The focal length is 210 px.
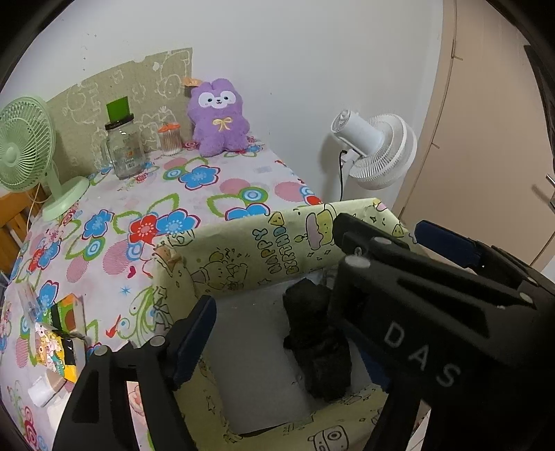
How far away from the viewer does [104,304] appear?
0.186m

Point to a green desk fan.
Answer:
(24, 146)

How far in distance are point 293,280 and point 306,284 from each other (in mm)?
39

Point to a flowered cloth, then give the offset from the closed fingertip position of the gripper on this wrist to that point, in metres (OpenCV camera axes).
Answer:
[139,215], offset (-0.231, -0.079, 0.164)

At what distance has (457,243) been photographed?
104 mm

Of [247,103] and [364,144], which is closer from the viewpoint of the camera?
[247,103]

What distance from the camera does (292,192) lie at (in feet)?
1.159

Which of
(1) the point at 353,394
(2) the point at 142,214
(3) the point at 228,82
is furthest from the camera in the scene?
(3) the point at 228,82

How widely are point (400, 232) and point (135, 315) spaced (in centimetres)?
27.6

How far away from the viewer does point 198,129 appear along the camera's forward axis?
0.411 meters

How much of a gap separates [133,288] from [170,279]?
0.453 ft

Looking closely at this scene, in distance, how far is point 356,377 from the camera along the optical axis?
0.151 meters

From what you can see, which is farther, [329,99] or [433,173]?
[433,173]

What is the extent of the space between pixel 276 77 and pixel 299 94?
0.098 meters

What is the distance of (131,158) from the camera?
0.355 meters

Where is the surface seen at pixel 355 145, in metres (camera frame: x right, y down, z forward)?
(0.231, -0.297, 0.582)

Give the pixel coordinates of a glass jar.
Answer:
[123,146]

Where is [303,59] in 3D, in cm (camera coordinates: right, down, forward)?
(7.0, -55.1, 46.4)

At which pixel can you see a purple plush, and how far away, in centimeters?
(219, 118), 40.6 centimeters

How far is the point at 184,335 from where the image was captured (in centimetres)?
7.4

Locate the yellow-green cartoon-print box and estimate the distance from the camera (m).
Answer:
[260, 250], 0.167 m

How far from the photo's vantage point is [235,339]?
0.175 meters
